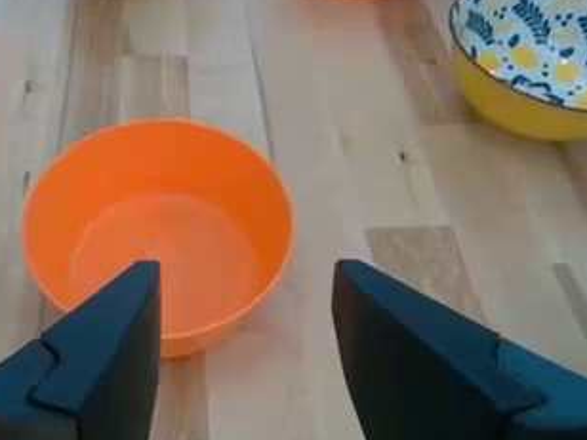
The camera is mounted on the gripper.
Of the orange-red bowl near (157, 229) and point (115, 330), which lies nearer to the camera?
point (115, 330)
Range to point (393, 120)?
15.1in
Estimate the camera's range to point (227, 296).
11.6in
